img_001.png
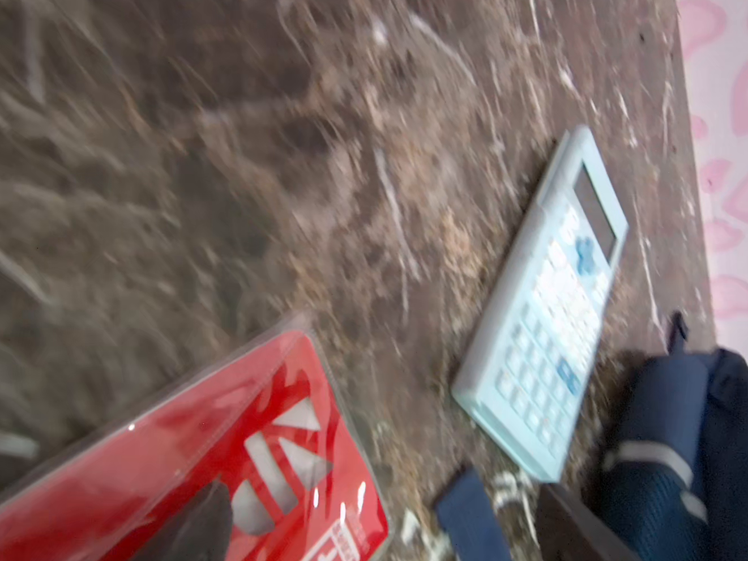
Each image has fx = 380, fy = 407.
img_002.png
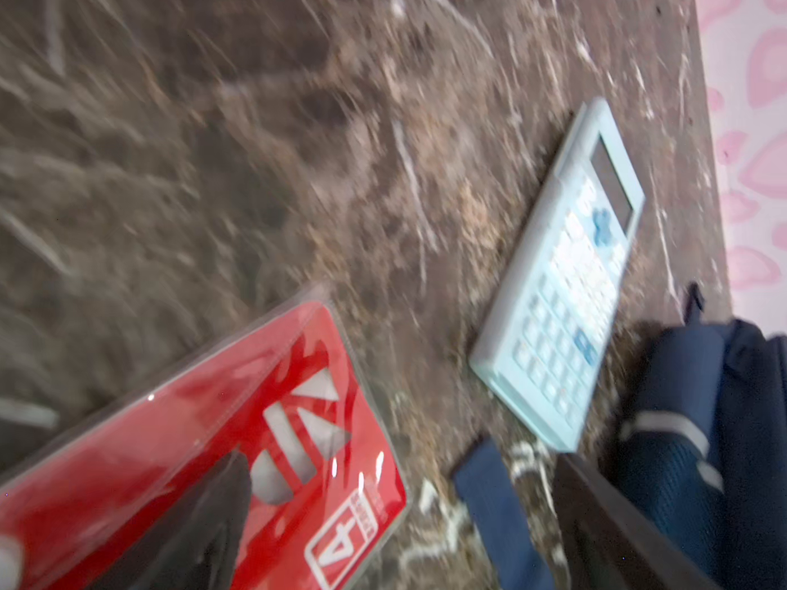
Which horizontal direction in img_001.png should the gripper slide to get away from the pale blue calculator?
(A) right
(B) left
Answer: B
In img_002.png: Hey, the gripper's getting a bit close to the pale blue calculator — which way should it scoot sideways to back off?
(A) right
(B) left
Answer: B
